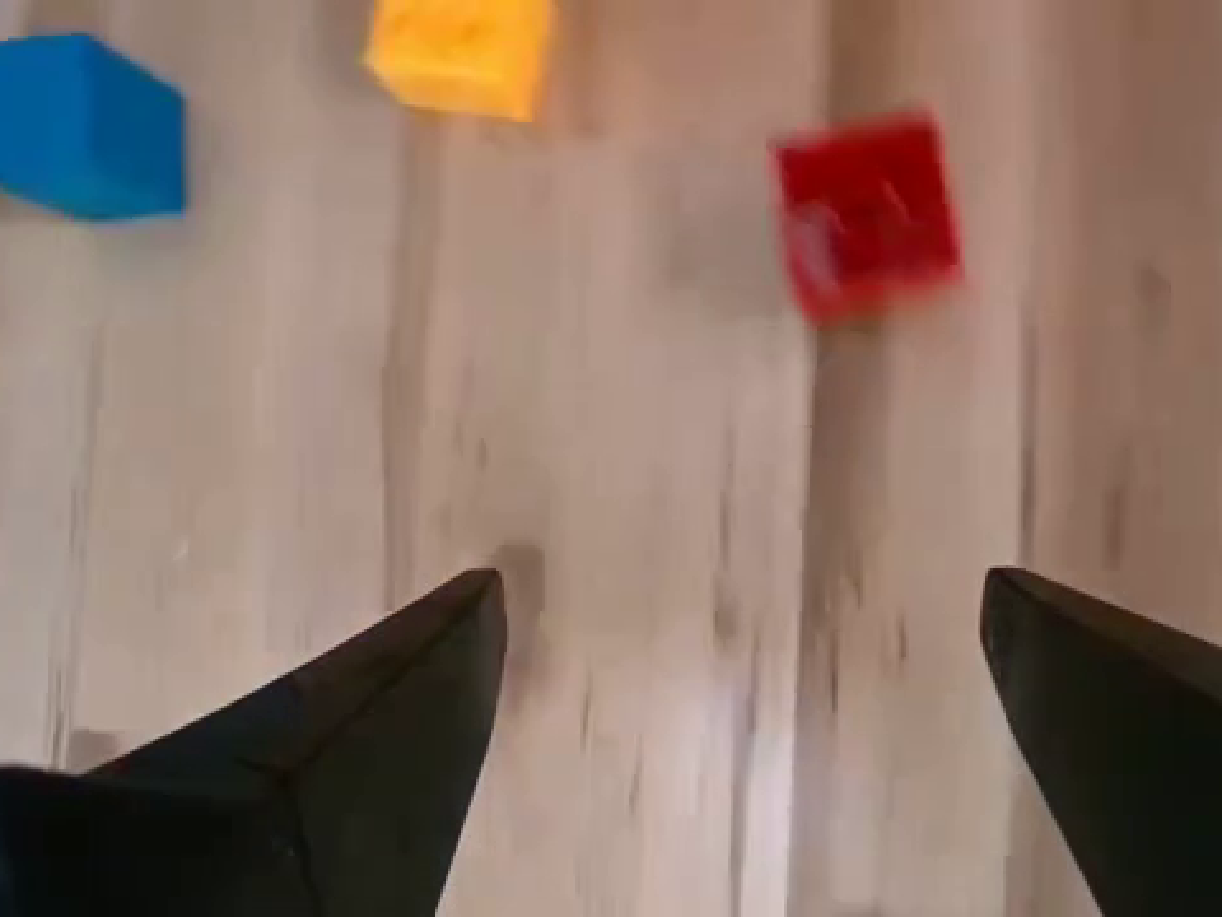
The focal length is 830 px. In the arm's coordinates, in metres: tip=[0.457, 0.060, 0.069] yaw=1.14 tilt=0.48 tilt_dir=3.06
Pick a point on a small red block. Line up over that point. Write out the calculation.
Small red block: pixel (866, 212)
Going straight down, the gripper lands at: (782, 575)
Gap right in the image ≈ 0.017 m
Gap up in the image ≈ 0.071 m
Image right, in the arm's axes = (cos(yaw), sin(yaw)) = (cos(1.14), sin(1.14)) = (0.418, 0.909)
Image up, in the arm's axes = (-sin(yaw), cos(yaw)) = (-0.909, 0.418)
Move = gap right × image right + gap up × image up = 0.017 × (0.418, 0.909) + 0.071 × (-0.909, 0.418) = (-0.057, 0.045) m
New position = tip + move = (0.457, 0.060) + (-0.057, 0.045) = (0.400, 0.105) m
Distance to move = √((-0.057)² + 0.045²) = 0.073 m
Lined up already (within 0.02 m)? 0.073 ≥ 0.02, so no
